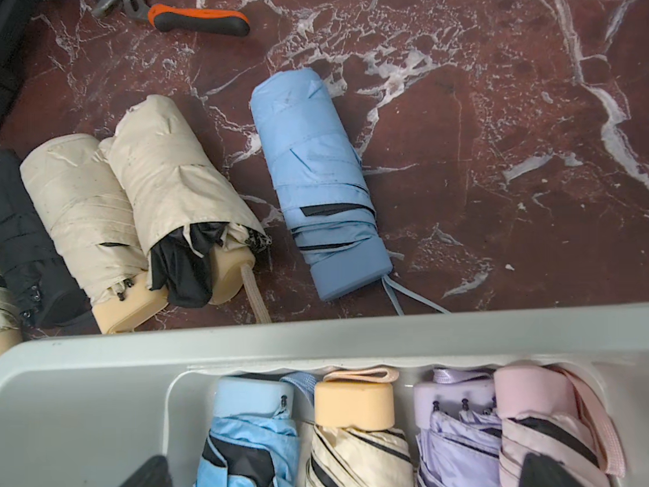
Input: Estimate the distance that separates point (7, 47) and point (0, 161). Measure in mm. Roughly is fine. Answer in JSON.
Output: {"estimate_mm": 135}
Input: What's the depth of point (411, 41) in this frame? Measure in mm. Roughly is fine. Answer in JSON.
Output: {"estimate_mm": 312}
Input: Find the real distance, not the image one, between point (283, 329) and point (411, 41). Measure in mm. Roughly is fine. Answer in JSON.
Output: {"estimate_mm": 264}
Input: Tell me the distance from the viewpoint to point (124, 416). Measure in mm. Roughly is fine. Answer in JSON.
Output: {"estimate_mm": 230}
Input: I want to know how far point (569, 270) is from the camera. Measure in mm. Roughly is fine. Answer in JSON.
Output: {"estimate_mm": 241}
Input: Need depth of point (283, 329) from the camera. Measure in mm. Roughly is fine. Answer in JSON.
Output: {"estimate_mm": 137}
Input: whats closer to the camera point (7, 47) or point (0, 161)
Answer in JSON.
Output: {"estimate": "point (0, 161)"}
Input: please estimate depth for point (171, 26)
Measure in mm. Roughly is fine. Answer in JSON.
Output: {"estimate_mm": 385}
